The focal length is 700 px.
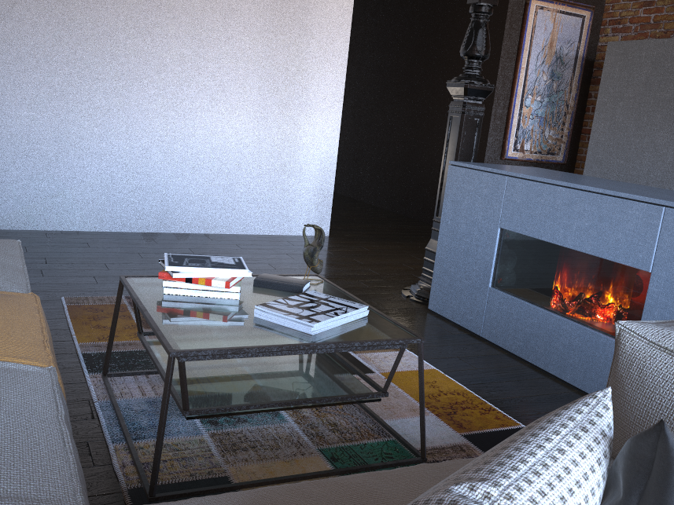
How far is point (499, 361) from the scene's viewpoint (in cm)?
319

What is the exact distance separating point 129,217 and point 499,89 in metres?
3.45

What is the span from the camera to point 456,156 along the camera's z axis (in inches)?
157

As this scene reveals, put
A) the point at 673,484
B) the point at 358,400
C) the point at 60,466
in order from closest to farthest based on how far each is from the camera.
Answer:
1. the point at 673,484
2. the point at 60,466
3. the point at 358,400

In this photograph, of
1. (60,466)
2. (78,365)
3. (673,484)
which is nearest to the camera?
(673,484)

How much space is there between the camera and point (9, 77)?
4631 millimetres

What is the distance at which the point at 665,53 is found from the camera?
17.3ft

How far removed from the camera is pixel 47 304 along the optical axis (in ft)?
10.8

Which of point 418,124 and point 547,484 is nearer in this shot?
point 547,484

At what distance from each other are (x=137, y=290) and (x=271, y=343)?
60cm

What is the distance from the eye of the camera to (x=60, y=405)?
1474 millimetres

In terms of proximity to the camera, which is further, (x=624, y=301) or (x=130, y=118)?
(x=130, y=118)

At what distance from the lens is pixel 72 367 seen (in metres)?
2.58

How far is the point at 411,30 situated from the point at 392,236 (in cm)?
262

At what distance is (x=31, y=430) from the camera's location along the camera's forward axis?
1313 mm

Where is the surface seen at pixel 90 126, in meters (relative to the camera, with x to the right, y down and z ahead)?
(-1.74, -0.89, 4.92)

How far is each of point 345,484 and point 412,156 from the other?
6.53 m

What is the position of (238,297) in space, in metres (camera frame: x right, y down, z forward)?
(-0.32, 0.15, 2.26)

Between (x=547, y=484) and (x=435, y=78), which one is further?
(x=435, y=78)

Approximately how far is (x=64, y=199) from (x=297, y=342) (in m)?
3.61

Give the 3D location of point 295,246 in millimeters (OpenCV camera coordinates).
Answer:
(-320, -48, 5349)

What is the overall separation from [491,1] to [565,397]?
2.21 metres

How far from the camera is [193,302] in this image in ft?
7.10
